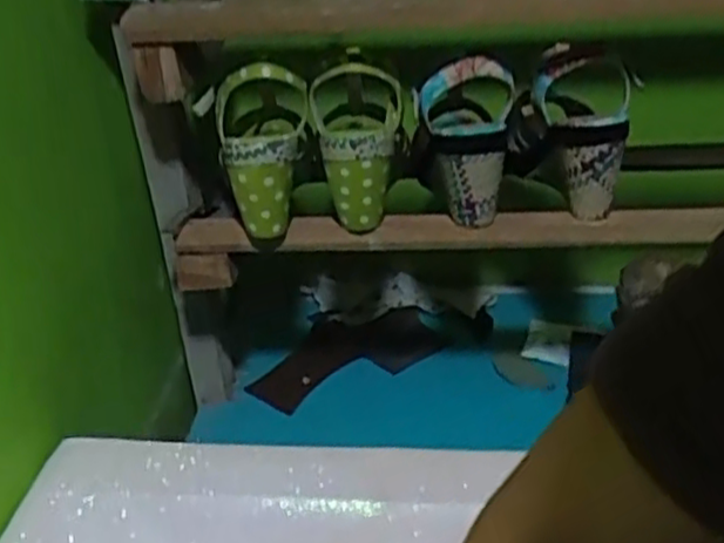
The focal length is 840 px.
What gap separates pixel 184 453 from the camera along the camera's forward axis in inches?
25.17

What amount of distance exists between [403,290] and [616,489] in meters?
0.76

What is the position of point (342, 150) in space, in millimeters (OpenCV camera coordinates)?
(-16, -96, 671)

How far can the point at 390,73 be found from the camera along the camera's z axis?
2.240ft

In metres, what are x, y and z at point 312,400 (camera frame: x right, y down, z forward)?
(-0.054, 0.141, 0.920)

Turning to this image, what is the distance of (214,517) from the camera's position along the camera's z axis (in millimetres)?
593

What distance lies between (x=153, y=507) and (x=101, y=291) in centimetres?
31.1

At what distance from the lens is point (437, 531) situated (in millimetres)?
575

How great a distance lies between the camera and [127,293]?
88.5 centimetres

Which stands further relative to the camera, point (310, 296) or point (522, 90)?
point (310, 296)

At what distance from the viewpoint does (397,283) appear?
3.507 feet

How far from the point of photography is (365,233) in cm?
71.8

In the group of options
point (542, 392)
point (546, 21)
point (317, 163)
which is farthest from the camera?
point (542, 392)

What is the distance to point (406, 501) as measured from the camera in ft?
1.96

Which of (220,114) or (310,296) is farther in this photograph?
(310,296)

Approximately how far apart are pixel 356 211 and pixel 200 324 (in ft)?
1.27

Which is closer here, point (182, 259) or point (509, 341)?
point (182, 259)

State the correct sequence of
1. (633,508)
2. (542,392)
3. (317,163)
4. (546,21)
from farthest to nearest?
(542,392) → (317,163) → (546,21) → (633,508)

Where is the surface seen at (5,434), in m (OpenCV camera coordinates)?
(-0.255, 0.117, 0.601)

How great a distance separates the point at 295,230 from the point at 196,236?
0.09 metres

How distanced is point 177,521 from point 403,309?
508 mm

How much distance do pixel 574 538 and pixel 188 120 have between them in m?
0.53

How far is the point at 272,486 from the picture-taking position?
2.007ft
